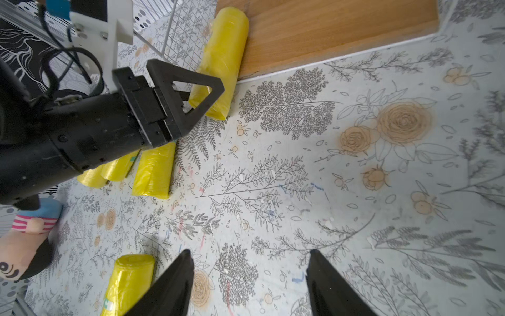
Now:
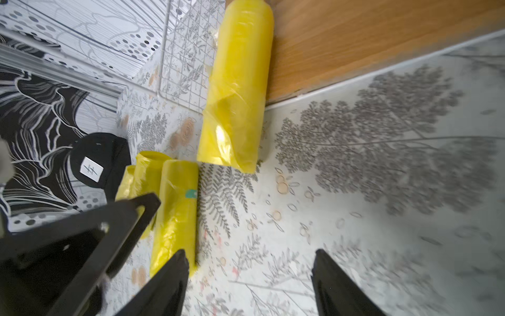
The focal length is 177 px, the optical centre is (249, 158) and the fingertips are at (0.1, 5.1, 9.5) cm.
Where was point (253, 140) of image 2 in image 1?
[227, 99]
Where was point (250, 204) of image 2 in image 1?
[218, 144]
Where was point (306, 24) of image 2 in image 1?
[266, 34]
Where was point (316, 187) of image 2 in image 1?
[259, 129]
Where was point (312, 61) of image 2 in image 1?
[266, 56]
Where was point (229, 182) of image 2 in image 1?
[204, 132]
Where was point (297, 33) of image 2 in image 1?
[261, 38]
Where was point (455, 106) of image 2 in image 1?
[324, 87]
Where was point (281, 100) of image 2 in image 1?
[246, 77]
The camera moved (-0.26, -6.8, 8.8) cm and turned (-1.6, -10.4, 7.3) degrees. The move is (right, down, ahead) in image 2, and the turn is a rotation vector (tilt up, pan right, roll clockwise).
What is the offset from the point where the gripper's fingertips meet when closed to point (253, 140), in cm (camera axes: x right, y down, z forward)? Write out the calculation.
Same point in image 1: (227, 99)
Lens distortion: small, but non-square pixels can throw off triangulation
Estimated depth ≈ 15.0 cm
Right of the camera = (x - centre x) * depth / focal length = (253 - 249) * 15.0 / 177 = 0.3 cm
Down from the camera = (y - centre y) * depth / focal length = (140 - 158) * 15.0 / 177 = -1.5 cm
From the fingertips = (right, down, depth) - fingertips = (0.3, -1.5, 15.0) - (0.1, 5.1, 9.5) = (0.2, -6.6, 5.5) cm
Would the fingertips close on that exact spot? no
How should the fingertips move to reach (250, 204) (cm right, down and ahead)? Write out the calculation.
Same point in image 1: (218, 144)
Lens distortion: small, but non-square pixels can throw off triangulation
Estimated depth ≈ 18.3 cm
Right of the camera ≈ 0.1 cm
Down from the camera ≈ 4.5 cm
From the fingertips = (right, down, depth) - fingertips = (0.1, 4.5, 18.3) - (0.1, 5.1, 9.5) = (0.0, -0.6, 8.8) cm
Would the fingertips close on that exact spot? no
